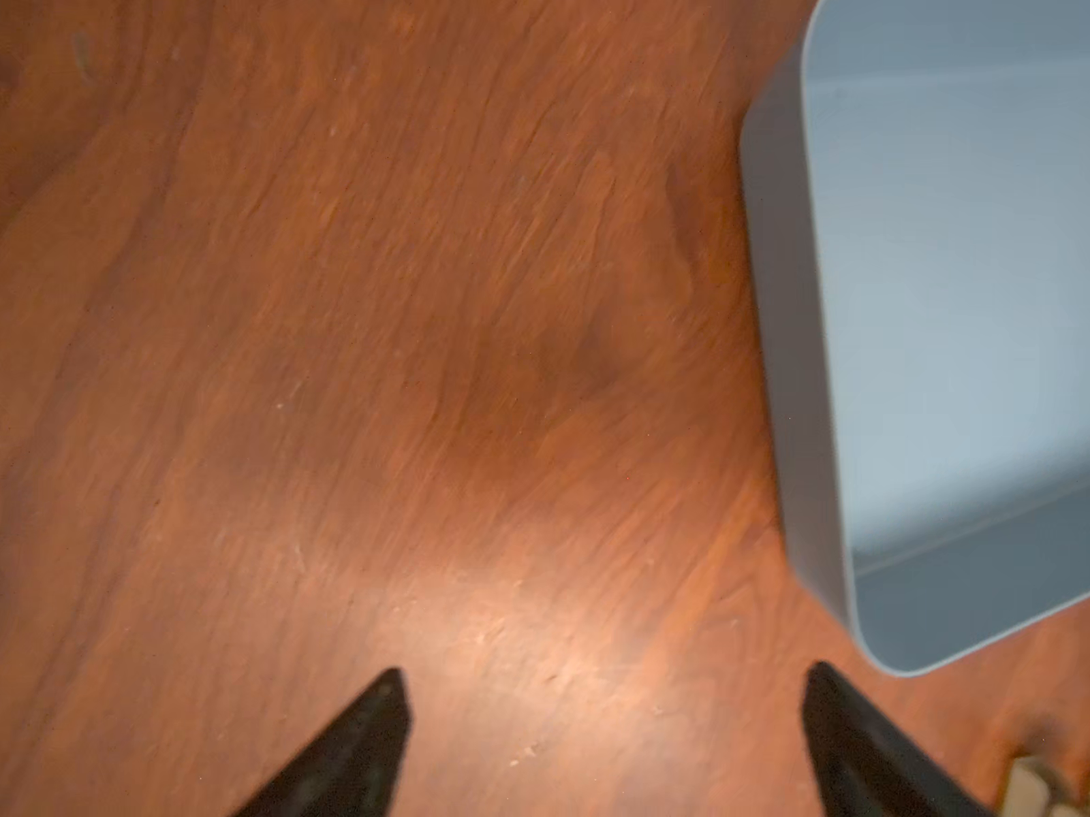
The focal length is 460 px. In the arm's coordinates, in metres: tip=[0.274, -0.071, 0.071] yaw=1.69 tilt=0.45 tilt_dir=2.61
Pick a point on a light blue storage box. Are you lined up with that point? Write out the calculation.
Light blue storage box: at (783, 355)
Spot straight below the gripper: (562, 553)
Error right in the image: about 0.069 m
Error up in the image: about 0.062 m
Image right, in the arm's axes = (cos(yaw), sin(yaw)) = (cos(1.69), sin(1.69)) = (-0.119, 0.993)
Image up, in the arm's axes = (-sin(yaw), cos(yaw)) = (-0.993, -0.119)
Move = error right * image right + error up * image up = 0.069 * (-0.119, 0.993) + 0.062 * (-0.993, -0.119) = (-0.070, 0.061) m
Goal = tip + move = (0.274, -0.071) + (-0.070, 0.061) = (0.204, -0.010) m
Length of the move = sqrt((-0.070)^2 + 0.061^2) = 0.093 m
Lined up (within 0.02 m)? 0.093 >= 0.02, so no
